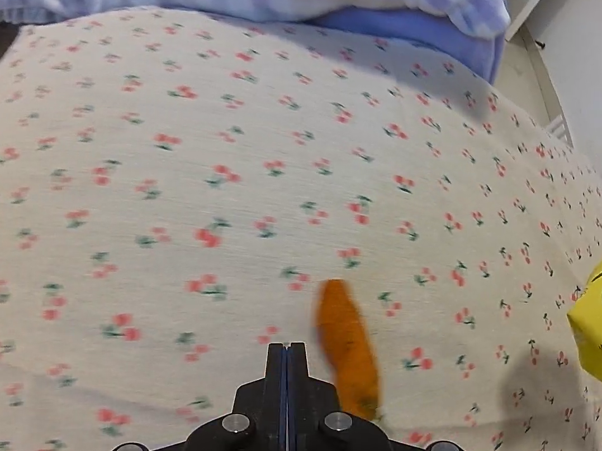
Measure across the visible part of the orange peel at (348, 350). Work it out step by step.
True span ≈ 2.3 cm
Edge pixels: (325, 358), (371, 344)
Span in the image = √((371 - 325)² + (358 - 344)²) = 48 px
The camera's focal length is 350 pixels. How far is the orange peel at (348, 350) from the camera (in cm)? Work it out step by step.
Depth = focal length · true span / span in the image = 350 · 2.3 / 48 = 16.8 cm
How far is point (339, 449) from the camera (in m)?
0.07
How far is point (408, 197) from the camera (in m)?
0.21
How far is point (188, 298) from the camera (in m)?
0.16
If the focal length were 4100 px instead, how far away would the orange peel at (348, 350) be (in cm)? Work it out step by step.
Depth = focal length · true span / span in the image = 4100 · 2.3 / 48 = 196.5 cm
